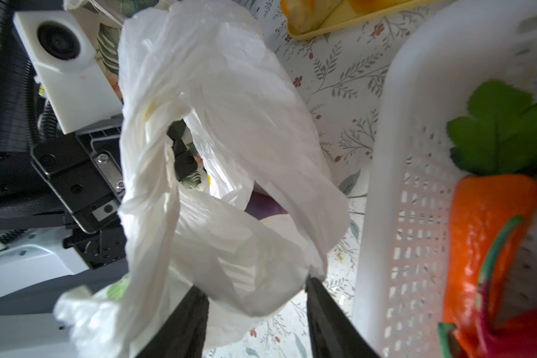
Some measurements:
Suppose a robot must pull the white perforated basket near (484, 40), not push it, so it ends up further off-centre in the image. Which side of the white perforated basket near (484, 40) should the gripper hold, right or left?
right
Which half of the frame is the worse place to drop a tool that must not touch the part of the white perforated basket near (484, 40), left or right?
right
